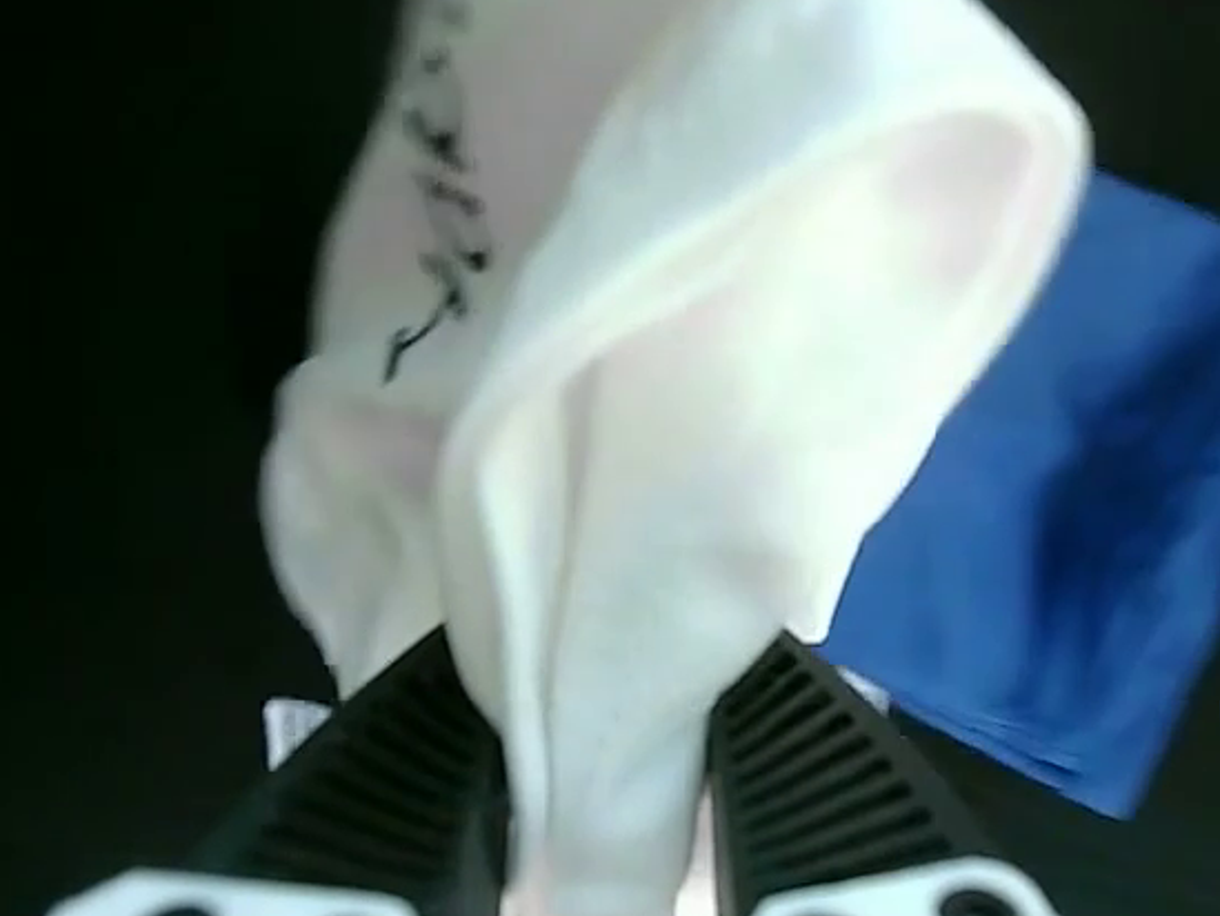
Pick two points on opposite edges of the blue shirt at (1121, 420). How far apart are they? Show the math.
True size ≈ 16.4 cm
Opposite edges: (968, 743), (1217, 219)
Apparent size = √((1217 − 968)² + (743 − 219)²) = 580 px
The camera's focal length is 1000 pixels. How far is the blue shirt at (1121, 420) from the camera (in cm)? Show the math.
Distance = focal length × true size ÷ apparent size = 1000 × 16.4 ÷ 580 = 28.3 cm
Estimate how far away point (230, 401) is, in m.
0.25
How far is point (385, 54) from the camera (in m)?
0.25
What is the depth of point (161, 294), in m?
0.24
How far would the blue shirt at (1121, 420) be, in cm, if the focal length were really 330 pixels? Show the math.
Distance = focal length × true size ÷ apparent size = 330 × 16.4 ÷ 580 = 9.3 cm
